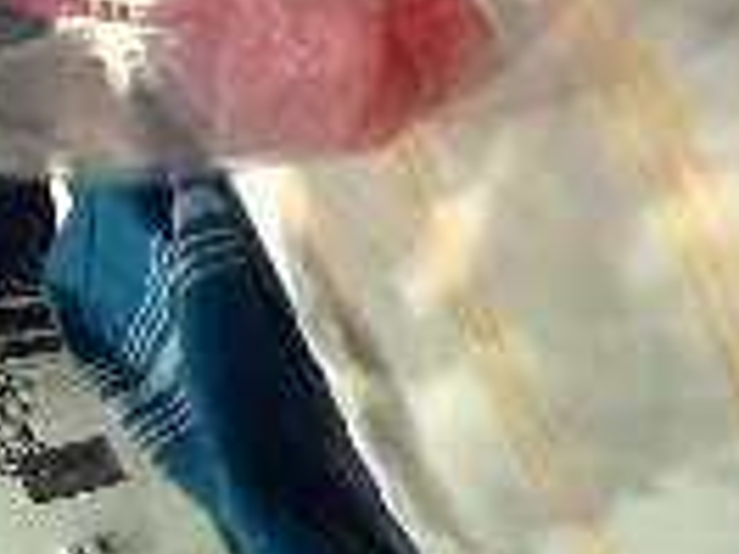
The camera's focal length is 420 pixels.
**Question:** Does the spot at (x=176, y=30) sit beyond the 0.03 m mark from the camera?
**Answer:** Yes

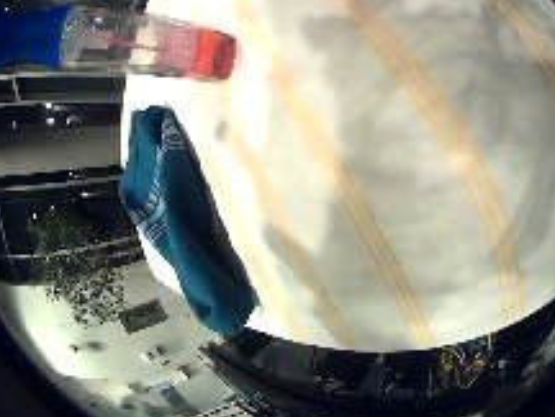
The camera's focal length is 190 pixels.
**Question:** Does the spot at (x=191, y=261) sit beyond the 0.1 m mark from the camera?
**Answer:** Yes

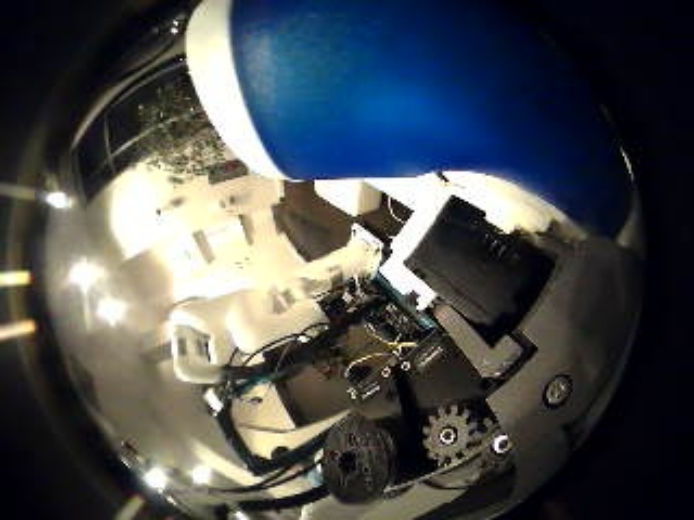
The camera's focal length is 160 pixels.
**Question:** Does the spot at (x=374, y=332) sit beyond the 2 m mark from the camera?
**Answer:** No

